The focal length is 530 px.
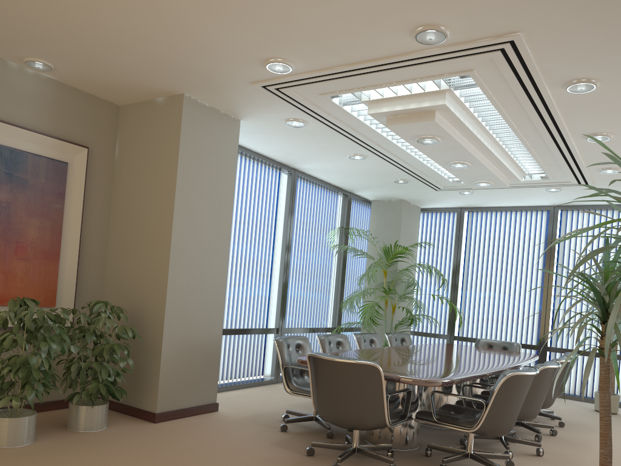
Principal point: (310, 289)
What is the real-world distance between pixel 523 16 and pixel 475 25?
0.28m

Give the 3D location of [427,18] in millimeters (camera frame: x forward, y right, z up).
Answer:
(3282, 720, 1665)

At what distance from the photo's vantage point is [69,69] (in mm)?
4587

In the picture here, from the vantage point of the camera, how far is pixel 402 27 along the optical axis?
341 cm

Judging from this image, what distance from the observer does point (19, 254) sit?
15.3 ft

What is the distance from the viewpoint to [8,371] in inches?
155

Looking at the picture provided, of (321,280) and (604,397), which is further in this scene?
(321,280)

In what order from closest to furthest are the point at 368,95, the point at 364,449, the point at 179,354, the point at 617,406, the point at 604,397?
1. the point at 604,397
2. the point at 364,449
3. the point at 368,95
4. the point at 179,354
5. the point at 617,406

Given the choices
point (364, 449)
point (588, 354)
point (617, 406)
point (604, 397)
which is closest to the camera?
point (604, 397)

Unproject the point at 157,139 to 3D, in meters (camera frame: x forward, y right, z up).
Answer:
(5.09, -1.45, 1.43)

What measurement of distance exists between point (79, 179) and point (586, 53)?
434 centimetres

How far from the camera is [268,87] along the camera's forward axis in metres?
4.58

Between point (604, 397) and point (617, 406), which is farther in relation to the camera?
point (617, 406)

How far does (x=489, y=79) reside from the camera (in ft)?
13.4

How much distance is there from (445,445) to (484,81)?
317 centimetres

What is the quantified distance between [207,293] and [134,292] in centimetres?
70

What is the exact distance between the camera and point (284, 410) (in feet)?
19.3

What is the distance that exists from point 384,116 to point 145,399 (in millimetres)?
3397

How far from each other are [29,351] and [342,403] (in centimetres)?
292

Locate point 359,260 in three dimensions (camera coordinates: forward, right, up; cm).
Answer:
(966, 89, 53)

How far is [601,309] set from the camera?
7.06 ft

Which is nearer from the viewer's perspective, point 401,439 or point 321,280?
point 401,439

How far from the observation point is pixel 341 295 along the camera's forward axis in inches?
350
